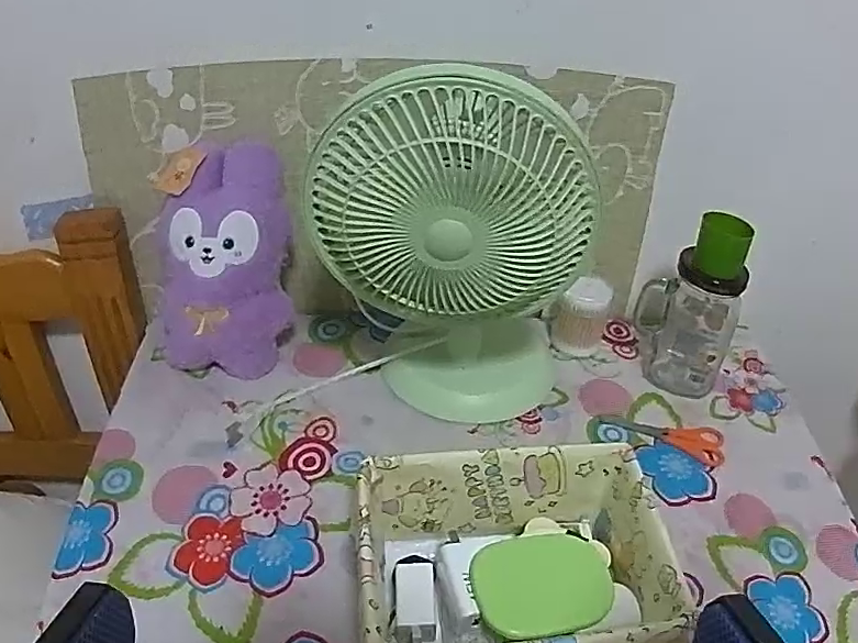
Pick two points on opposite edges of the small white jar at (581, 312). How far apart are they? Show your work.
True span ≈ 9.2 cm
Opposite edges: (562, 355), (598, 277)
Span in pixels = √((598 - 562)² + (355 - 277)²) = 86 px
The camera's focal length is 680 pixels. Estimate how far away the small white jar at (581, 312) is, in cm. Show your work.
Depth = focal length · true span / span in pixels = 680 · 9.2 / 86 = 72.7 cm
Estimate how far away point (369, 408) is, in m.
0.635
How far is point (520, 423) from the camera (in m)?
0.625
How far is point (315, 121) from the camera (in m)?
0.606
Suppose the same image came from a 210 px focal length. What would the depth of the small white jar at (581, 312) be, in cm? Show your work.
Depth = focal length · true span / span in pixels = 210 · 9.2 / 86 = 22.5 cm
